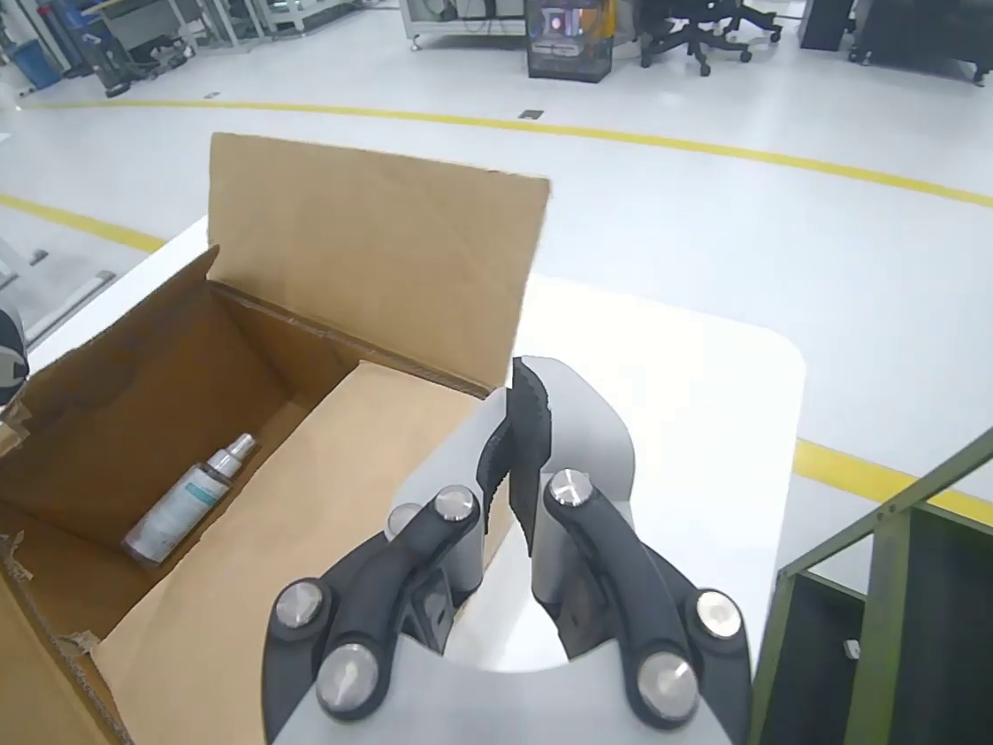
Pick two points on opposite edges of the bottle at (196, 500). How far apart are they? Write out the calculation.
Physical size ~ 3.8 cm
Edge pixels: (177, 482), (208, 511)
Size in pixels = sqrt((208 - 177)**2 + (511 - 482)**2) = 42 px
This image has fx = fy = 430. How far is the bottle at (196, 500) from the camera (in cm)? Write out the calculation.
Distance from the camera = focal length * physical size / size in pixels = 430 * 3.8 / 42 = 38.9 cm
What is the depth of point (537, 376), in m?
0.114
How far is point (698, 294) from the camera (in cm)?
135.5
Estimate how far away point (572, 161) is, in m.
1.911
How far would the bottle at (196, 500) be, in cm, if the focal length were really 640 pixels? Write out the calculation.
Distance from the camera = focal length * physical size / size in pixels = 640 * 3.8 / 42 = 57.9 cm
